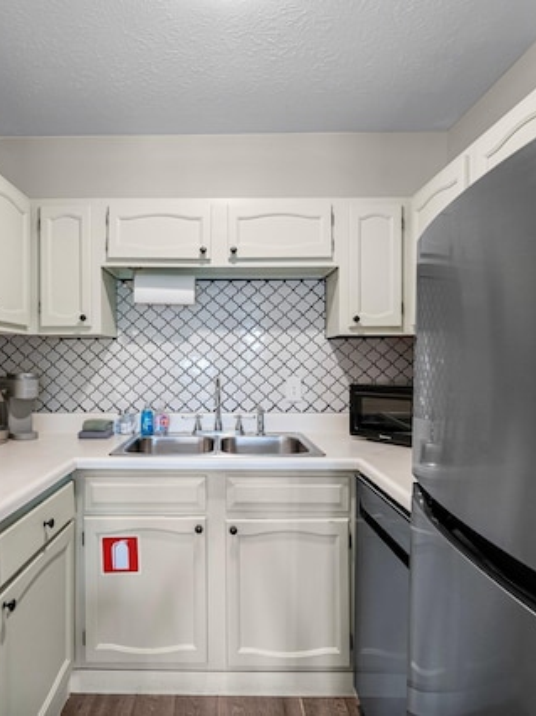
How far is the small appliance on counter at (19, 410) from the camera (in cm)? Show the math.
Edge pixels: (18, 372), (24, 439)
Physical size ≈ 34.1 cm
Size in pixels = √((24 - 18)² + (439 - 372)²) = 67 px
Focal length ≈ 440 px
Distance from the camera = focal length × physical size / size in pixels = 440 × 34.1 / 67 = 223.9 cm
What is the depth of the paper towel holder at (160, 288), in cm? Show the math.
Edge pixels: (132, 287), (196, 289)
Physical size ≈ 32.4 cm
Size in pixels = √((196 - 132)² + (289 - 287)²) = 64 px
Distance from the camera = focal length × physical size / size in pixels = 440 × 32.4 / 64 = 222.8 cm
